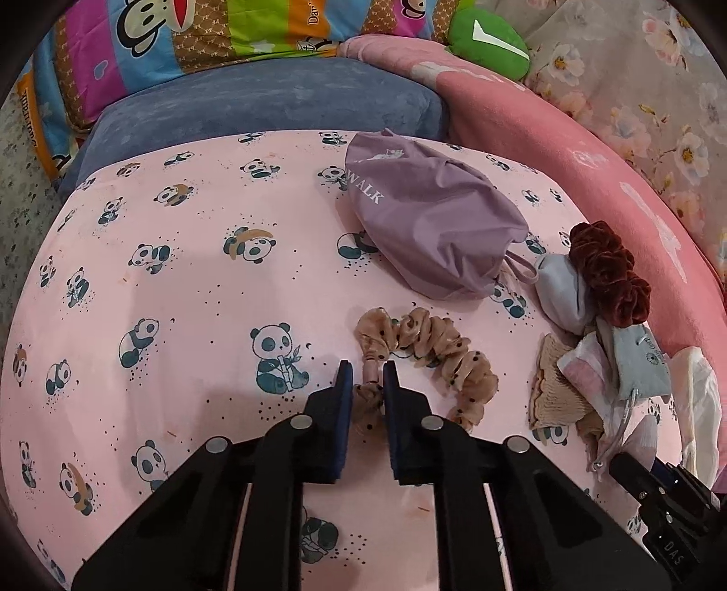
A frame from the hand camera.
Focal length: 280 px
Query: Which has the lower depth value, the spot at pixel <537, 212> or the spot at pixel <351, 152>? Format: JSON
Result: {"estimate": "spot at pixel <351, 152>"}
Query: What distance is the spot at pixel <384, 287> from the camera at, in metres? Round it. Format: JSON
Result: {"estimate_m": 0.16}
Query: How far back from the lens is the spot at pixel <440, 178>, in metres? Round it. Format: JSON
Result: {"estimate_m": 0.13}
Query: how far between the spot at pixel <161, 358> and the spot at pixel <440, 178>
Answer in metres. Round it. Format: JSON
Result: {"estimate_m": 0.17}
